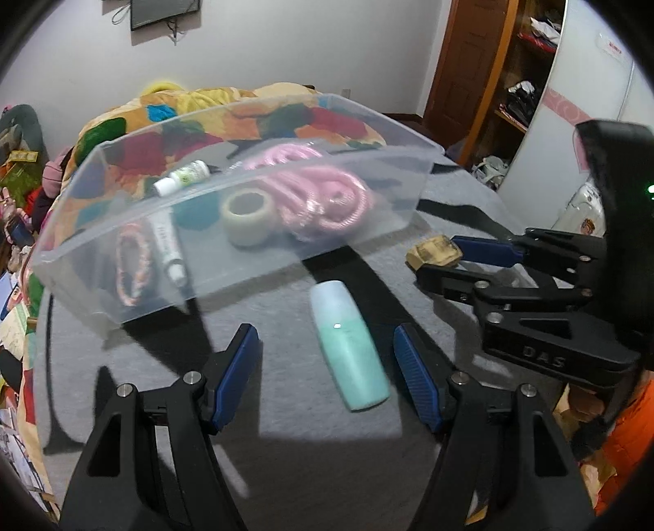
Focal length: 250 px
Input: Point (x=387, y=385) and point (x=394, y=137): how much farther off is the second one? No need to be exact.
Output: 7 cm
Input: Between point (x=386, y=186) and point (x=532, y=205), which is at greater depth?
Output: Point (x=532, y=205)
Input: What's the z-distance of point (x=178, y=347) from the camera? No need to be exact.
Output: 12 cm
Input: point (x=164, y=404) further than 10 cm from cam
Output: Nope
Input: From the camera, how far is point (x=224, y=219)? No need to be exact.
Output: 11 cm
Input: Point (x=178, y=347) and point (x=387, y=385): distance? No need to be exact.
Output: 11 cm
